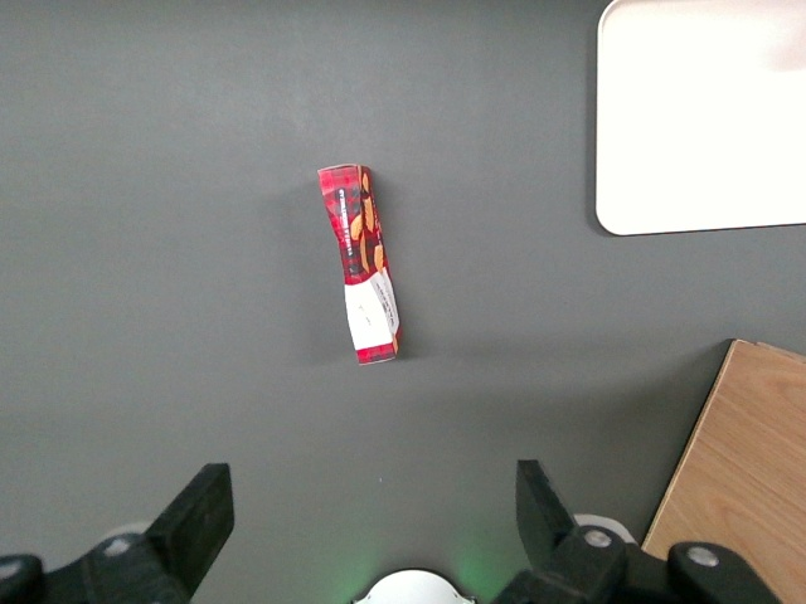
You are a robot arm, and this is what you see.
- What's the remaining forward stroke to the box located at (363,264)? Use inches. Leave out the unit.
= 14.6
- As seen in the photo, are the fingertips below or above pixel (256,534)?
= above
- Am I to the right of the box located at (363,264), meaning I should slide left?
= yes
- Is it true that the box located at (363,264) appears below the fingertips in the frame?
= no
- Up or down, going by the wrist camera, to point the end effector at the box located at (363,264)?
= up
